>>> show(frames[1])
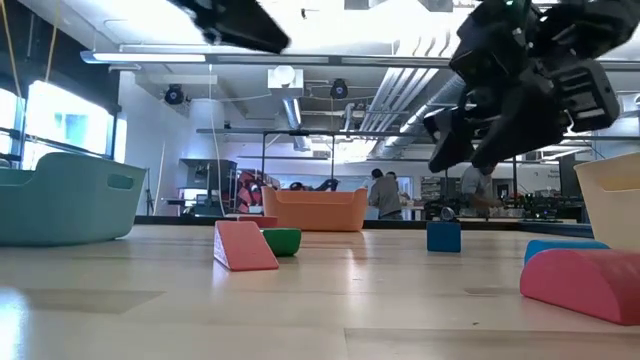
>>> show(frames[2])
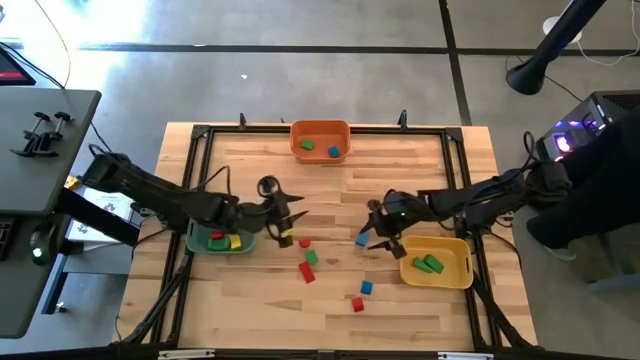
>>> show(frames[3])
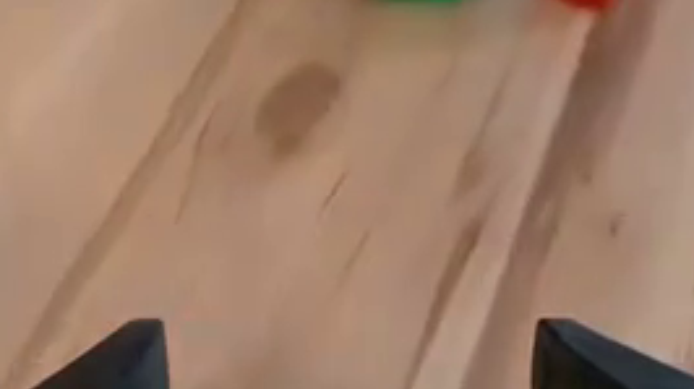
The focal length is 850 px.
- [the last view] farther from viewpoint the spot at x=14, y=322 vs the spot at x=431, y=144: spot at x=431, y=144
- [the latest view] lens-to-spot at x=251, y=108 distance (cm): 22.9
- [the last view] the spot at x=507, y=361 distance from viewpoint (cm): 19.9
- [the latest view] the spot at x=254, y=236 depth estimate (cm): 20.9
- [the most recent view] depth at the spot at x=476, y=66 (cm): 24.4
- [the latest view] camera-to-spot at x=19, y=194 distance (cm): 20.8
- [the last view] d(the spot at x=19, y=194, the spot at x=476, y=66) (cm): 12.9
